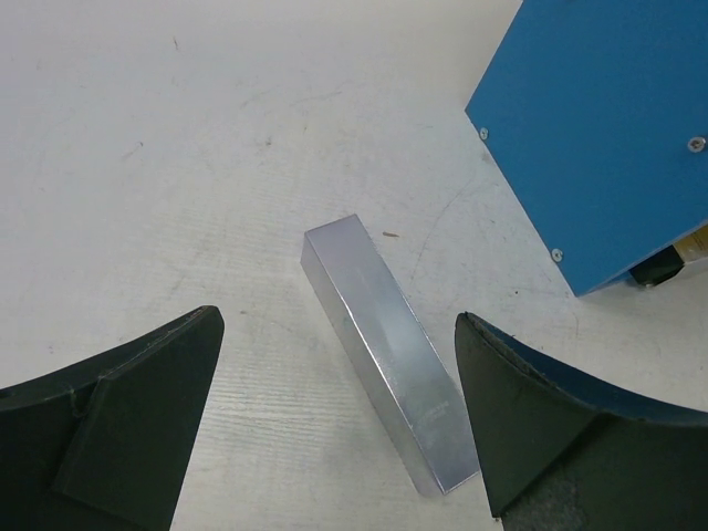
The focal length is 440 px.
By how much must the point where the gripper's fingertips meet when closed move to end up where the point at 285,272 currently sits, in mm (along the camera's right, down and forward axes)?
(-41, -16, 154)

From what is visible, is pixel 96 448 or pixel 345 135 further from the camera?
pixel 345 135

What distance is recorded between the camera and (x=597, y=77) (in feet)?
0.90

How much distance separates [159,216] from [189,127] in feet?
0.28

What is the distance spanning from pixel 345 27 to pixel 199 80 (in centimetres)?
16.1

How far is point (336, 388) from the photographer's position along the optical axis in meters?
0.28

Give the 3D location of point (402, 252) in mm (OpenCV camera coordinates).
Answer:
(38, -13, 328)

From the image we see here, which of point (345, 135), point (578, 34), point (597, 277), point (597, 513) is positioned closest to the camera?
point (597, 513)

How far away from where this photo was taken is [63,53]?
0.35m

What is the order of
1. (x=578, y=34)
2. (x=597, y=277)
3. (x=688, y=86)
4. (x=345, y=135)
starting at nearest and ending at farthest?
(x=688, y=86)
(x=578, y=34)
(x=597, y=277)
(x=345, y=135)

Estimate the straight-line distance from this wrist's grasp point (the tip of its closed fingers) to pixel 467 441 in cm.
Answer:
12.9

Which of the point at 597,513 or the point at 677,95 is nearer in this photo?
the point at 597,513

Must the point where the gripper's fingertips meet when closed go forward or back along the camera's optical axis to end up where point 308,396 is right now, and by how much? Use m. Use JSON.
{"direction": "forward", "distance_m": 0.121}

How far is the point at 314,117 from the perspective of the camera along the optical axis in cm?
37.0

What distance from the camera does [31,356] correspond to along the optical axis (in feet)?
0.83

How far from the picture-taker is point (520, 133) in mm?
347

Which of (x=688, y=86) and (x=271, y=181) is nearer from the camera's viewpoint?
(x=688, y=86)

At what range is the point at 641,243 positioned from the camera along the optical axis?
0.906 ft

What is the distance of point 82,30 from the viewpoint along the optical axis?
1.204ft

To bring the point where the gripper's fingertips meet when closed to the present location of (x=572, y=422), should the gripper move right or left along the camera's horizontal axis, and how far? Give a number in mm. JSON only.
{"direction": "right", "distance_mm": 42}

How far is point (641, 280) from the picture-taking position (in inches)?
13.22

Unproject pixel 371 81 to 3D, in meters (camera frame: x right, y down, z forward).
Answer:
(0.018, -0.175, 0.402)

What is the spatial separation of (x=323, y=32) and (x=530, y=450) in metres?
0.43

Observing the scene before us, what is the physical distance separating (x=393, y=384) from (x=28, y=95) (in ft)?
1.14

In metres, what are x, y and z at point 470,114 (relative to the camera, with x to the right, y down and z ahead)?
(0.110, -0.144, 0.401)

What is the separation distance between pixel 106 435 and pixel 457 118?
15.37 inches

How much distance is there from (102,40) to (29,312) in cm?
24.6
